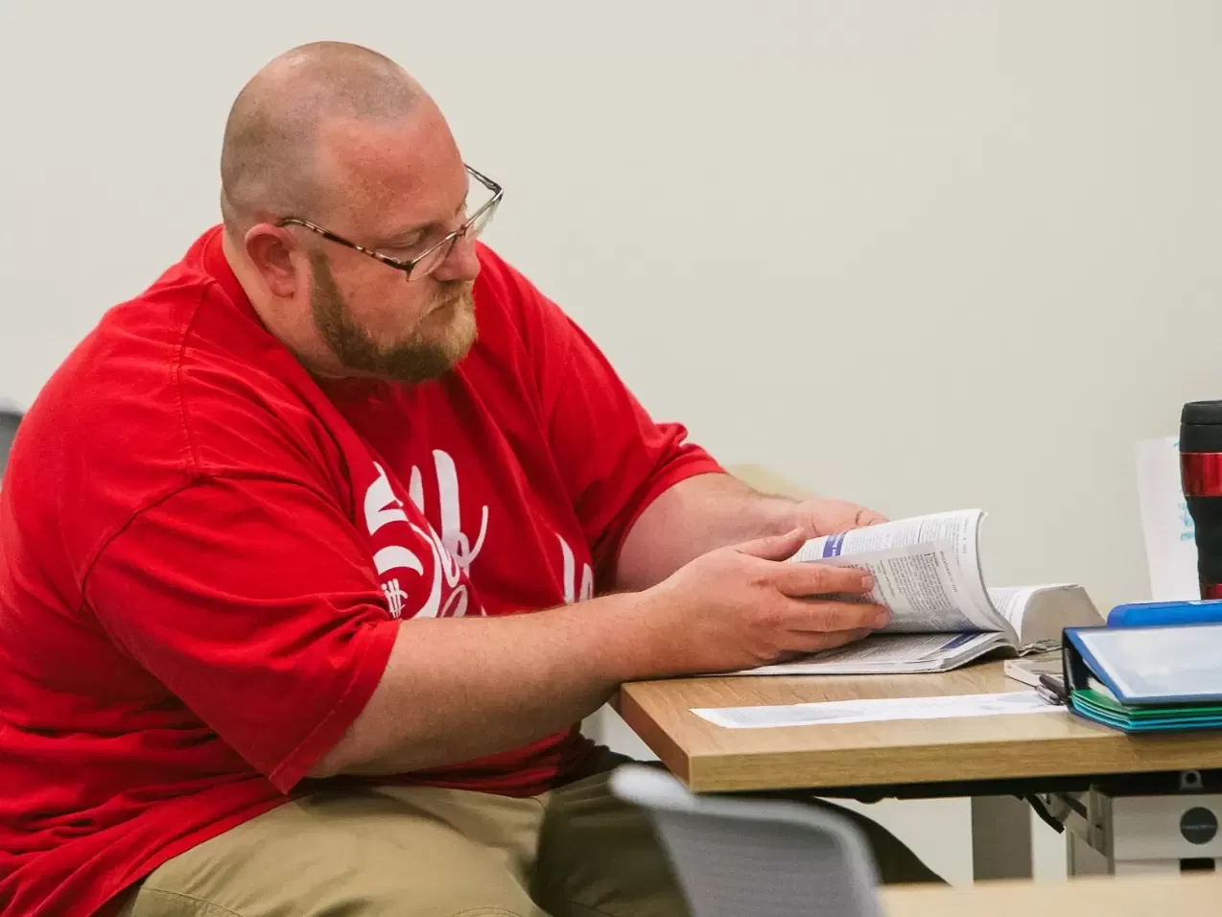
the eyeglasses span:
0.16 metres
estimated depth of the open book:
1.49 metres
direct distance the open book seen at <935, 600>–the eyeglasses seen at <428, 253>:
0.47 metres
